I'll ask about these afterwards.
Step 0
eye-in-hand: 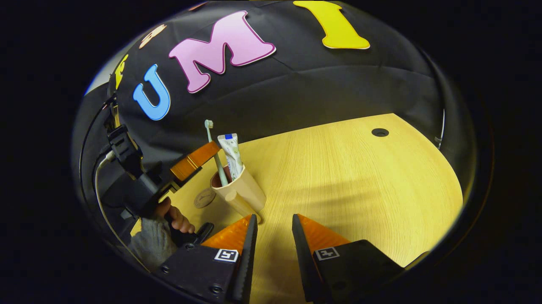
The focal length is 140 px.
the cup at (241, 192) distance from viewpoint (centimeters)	21.2
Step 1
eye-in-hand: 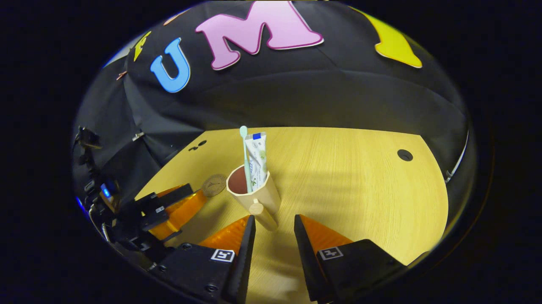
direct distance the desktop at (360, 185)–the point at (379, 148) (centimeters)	16.6
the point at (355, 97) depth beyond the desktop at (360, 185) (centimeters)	7.5
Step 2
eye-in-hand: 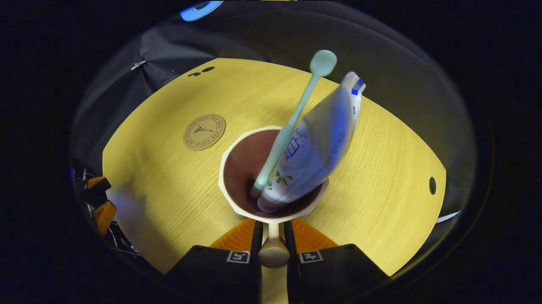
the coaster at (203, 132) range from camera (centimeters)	24.1
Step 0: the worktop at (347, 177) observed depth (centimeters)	23.2
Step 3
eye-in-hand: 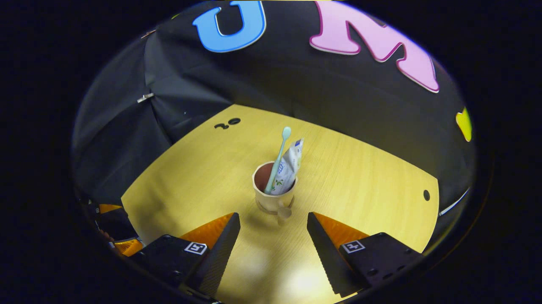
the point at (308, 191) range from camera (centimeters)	31.7
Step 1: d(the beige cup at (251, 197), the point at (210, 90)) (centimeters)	49.8
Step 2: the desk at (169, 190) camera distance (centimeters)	18.4
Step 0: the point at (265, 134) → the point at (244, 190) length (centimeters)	38.1
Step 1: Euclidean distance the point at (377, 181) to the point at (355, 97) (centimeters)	27.0
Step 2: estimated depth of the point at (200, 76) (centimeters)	38.4
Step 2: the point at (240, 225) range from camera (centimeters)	11.2
